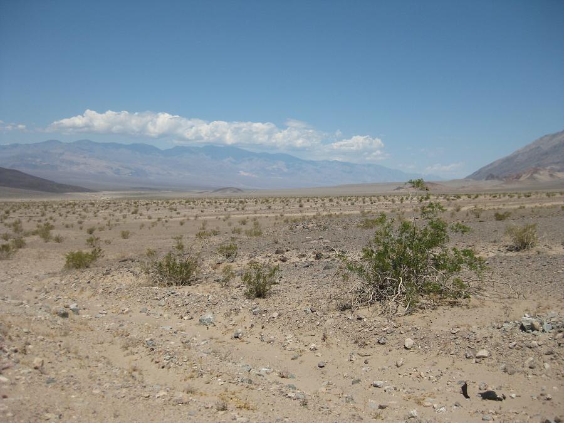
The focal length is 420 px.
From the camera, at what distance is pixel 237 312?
9586 millimetres

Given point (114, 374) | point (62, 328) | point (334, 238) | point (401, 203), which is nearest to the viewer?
point (114, 374)

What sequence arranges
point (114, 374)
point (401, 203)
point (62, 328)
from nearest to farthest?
point (114, 374)
point (62, 328)
point (401, 203)

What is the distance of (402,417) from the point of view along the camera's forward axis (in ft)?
18.0

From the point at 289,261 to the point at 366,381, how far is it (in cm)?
861

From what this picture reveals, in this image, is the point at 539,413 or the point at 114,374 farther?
the point at 114,374

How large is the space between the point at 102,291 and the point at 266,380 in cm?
748

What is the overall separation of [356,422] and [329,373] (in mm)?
1483

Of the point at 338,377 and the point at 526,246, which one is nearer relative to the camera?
the point at 338,377

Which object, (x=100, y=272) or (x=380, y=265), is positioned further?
(x=100, y=272)

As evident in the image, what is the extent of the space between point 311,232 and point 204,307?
13136 mm

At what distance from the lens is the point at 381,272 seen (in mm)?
9180

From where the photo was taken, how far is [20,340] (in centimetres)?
666

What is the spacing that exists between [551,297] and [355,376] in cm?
475

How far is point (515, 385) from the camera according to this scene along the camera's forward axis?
230 inches

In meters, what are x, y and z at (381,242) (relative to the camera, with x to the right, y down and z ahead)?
(2.24, 0.70, 9.33)

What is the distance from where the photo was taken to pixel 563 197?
2101 inches

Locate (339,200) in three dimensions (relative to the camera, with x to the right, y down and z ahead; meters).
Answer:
(9.17, -1.80, 66.62)

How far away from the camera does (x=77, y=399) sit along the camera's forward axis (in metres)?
5.43

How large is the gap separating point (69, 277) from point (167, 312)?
5.65 meters

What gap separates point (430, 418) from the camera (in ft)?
17.7

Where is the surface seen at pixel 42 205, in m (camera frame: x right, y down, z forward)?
(-34.91, -0.82, 60.84)

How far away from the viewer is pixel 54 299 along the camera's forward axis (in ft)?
37.2
